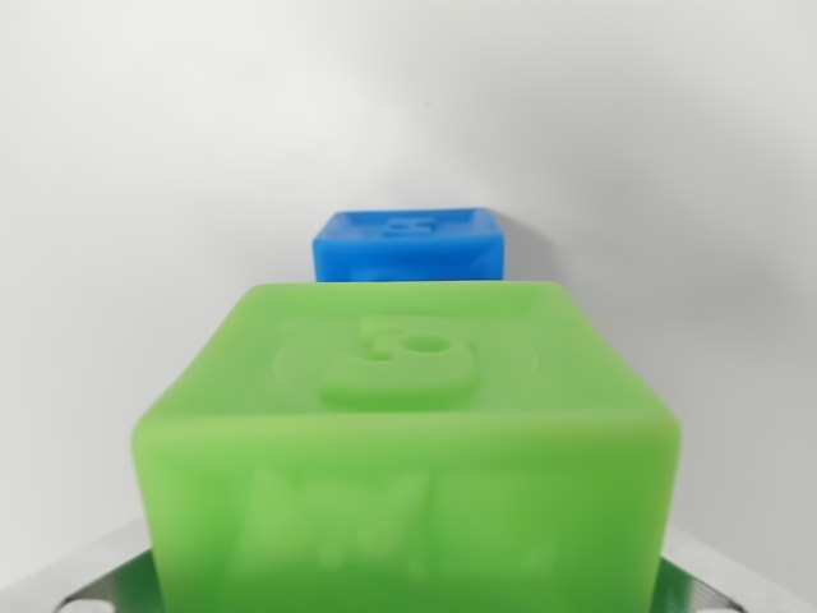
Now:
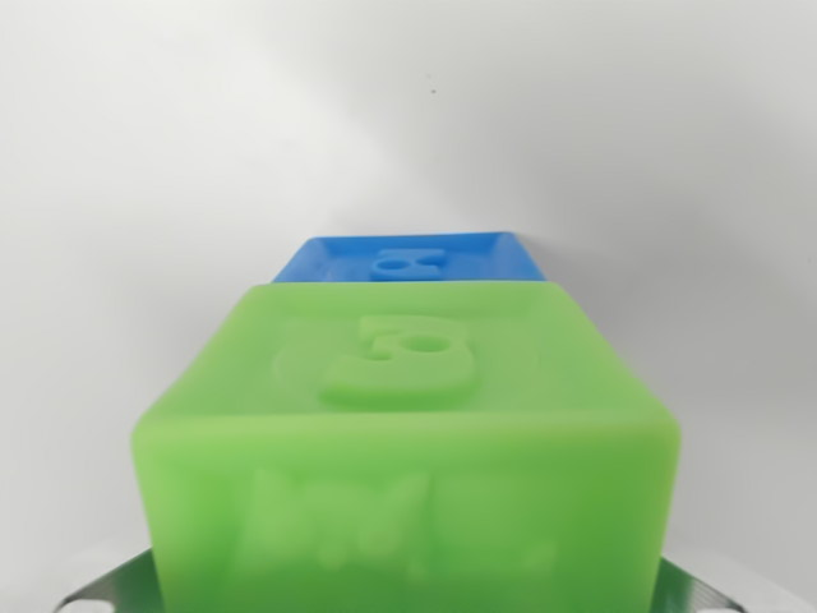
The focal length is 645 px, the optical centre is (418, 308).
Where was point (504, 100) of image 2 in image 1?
[479, 112]
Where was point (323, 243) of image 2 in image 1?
[346, 215]
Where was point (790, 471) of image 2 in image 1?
[696, 392]
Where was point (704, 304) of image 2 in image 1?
[626, 263]
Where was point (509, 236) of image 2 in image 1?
[485, 212]
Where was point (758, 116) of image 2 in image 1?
[662, 125]
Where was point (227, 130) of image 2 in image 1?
[279, 133]
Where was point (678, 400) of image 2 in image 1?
[609, 336]
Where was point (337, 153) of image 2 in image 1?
[358, 150]
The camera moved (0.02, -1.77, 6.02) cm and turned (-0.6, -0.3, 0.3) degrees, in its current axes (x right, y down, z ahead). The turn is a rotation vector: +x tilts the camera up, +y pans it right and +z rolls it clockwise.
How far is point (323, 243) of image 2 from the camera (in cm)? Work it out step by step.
In image 1: (346, 215)
Lens distortion: small
Without the rotation = (346, 215) rotated by (0.6, 0.3, -0.3) degrees = (349, 209)
Parallax in y = 209 - 243 = -34 px
Pixels from centre = 209 - 308 = -99 px
Depth = (focal length * move down - pixels from centre * move ahead) / parallax = (645 * (-1.77) - (-99) * 6.02) / (-34) = (-1141.65 - (-595.98)) / (-34) = -545.67 / (-34) = 16.0 cm
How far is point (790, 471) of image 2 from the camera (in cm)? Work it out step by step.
In image 1: (696, 392)
Lens distortion: small
Without the rotation = (696, 392) rotated by (0.6, 0.3, -0.3) degrees = (700, 384)
Parallax in x = 700 - 790 = -90 px
Pixels from centre = 700 - 418 = 282 px
Depth = (focal length * move right - pixels from centre * move ahead) / parallax = (645 * 0.02 - 282 * 6.02) / (-90) = (12.9 - 1697.64) / (-90) = -1684.74 / (-90) = 18.7 cm
